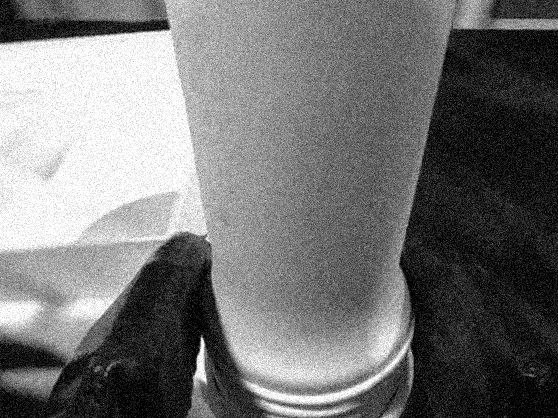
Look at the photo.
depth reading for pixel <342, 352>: 7.3 centimetres.
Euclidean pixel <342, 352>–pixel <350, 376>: 0.5 centimetres.
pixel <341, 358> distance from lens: 7.3 centimetres.
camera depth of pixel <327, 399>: 7.2 centimetres.
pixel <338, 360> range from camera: 7.3 centimetres.
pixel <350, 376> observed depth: 7.3 centimetres.
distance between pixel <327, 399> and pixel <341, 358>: 0.8 centimetres.
